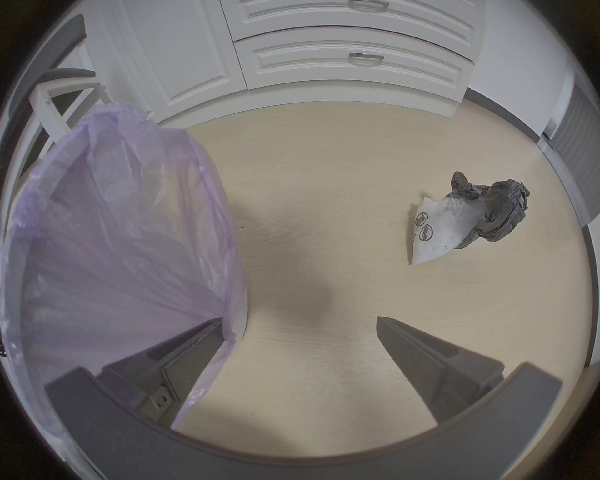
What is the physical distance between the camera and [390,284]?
212 mm

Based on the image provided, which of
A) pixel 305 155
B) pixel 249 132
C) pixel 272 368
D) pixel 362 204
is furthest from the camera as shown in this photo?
pixel 249 132

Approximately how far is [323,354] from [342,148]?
1.317 feet

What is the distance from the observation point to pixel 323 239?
0.834ft

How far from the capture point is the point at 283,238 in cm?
26.4

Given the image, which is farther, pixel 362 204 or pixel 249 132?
pixel 249 132

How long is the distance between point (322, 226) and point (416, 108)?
642 millimetres

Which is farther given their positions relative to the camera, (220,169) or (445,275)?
(220,169)

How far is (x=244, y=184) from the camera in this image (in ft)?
1.075

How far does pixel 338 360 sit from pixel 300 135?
1.574 ft

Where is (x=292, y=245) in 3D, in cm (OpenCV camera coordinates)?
(-1.1, 0.9, 25.7)

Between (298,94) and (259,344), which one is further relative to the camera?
(298,94)

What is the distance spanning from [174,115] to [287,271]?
0.829 metres

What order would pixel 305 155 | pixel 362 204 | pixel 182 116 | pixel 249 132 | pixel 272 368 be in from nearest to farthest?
pixel 272 368, pixel 362 204, pixel 305 155, pixel 249 132, pixel 182 116

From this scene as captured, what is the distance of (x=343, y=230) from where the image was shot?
0.840ft

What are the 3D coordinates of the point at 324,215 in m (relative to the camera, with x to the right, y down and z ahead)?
(0.042, -0.042, 0.272)

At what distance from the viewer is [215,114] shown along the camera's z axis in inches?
20.36

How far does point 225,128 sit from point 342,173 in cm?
46.5

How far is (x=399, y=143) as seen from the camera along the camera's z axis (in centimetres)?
33.6

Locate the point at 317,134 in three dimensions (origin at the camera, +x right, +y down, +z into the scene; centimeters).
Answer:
(4.6, -27.6, 37.7)

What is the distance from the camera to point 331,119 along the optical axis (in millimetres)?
408

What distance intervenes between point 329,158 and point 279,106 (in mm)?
387

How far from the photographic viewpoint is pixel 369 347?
0.594 feet
